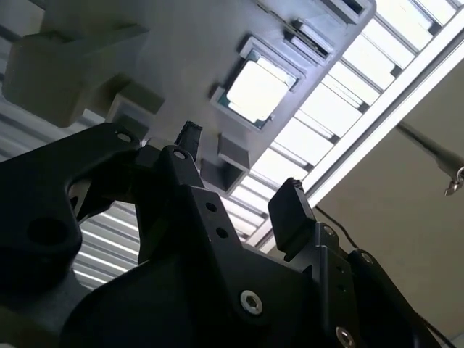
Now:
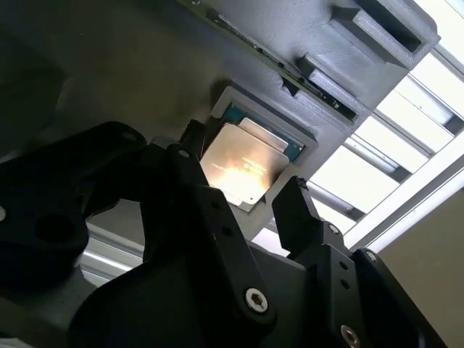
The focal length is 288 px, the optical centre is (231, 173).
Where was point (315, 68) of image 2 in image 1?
[304, 23]
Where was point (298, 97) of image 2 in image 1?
[293, 41]
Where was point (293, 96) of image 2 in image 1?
[291, 40]
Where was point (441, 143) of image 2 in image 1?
[386, 83]
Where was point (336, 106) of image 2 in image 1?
[317, 48]
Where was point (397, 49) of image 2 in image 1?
[350, 12]
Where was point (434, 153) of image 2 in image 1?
[383, 91]
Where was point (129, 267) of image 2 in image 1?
hidden
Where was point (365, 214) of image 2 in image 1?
[339, 138]
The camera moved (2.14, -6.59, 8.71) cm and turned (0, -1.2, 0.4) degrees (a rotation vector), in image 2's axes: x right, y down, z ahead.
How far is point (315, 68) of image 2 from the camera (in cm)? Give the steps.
Same point in image 1: (304, 23)
Lens distortion: small
Corrected for the turn = (304, 23) rotated by (0, 1.2, -0.4) degrees = (309, 22)
Disparity in y = 22 - 68 = -46 px
Pixels from centre = 22 - 173 = -151 px
Depth = (focal length * move down - pixels from centre * move ahead) / disparity = (288 * (-6.59) - (-151) * 8.71) / (-46) = (-1897.92 - (-1315.21)) / (-46) = -582.71 / (-46) = 12.7 cm
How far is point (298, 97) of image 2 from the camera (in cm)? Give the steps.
Same point in image 1: (293, 41)
Lens distortion: small
Corrected for the turn = (293, 41) rotated by (0, 1.2, -0.4) degrees = (298, 40)
Disparity in y = 40 - 97 = -57 px
Pixels from centre = 40 - 173 = -133 px
Depth = (focal length * move down - pixels from centre * move ahead) / disparity = (288 * (-6.59) - (-133) * 8.71) / (-57) = (-1897.92 - (-1158.43)) / (-57) = -739.49 / (-57) = 13.0 cm
